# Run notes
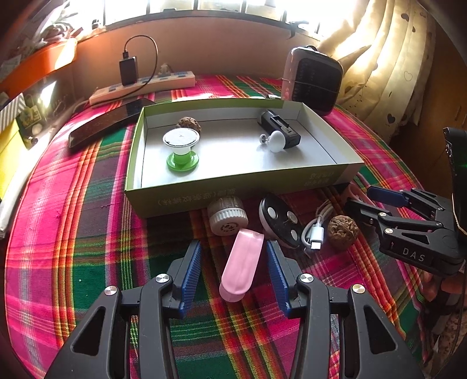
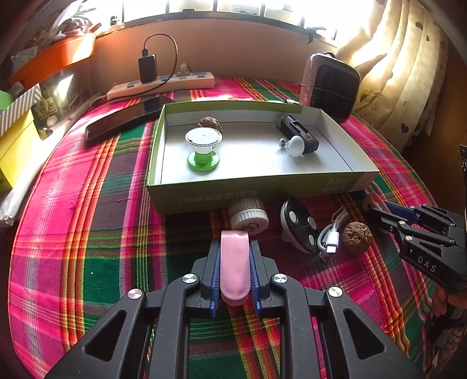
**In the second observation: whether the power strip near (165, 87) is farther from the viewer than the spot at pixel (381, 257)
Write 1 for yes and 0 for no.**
1

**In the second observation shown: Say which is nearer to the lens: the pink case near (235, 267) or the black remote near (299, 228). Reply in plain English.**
It's the pink case.

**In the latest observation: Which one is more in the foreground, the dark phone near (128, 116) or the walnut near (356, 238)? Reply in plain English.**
Pretty sure it's the walnut.

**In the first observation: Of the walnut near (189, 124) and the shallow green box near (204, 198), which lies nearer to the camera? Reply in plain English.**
I'd say the shallow green box.

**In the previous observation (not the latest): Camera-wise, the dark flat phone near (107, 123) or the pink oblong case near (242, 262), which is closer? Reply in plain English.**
The pink oblong case is nearer the lens.

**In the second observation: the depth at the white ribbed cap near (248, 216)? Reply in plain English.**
Looks like 4.6 in.

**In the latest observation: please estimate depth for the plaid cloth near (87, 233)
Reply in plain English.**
Looks like 4.7 in.

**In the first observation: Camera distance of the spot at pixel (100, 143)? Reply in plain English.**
Maybe 7.5 in.

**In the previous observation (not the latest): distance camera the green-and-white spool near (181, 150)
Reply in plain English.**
The depth is 6.0 in.

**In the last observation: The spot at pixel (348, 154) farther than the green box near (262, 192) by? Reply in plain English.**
It's 2.6 in farther away.

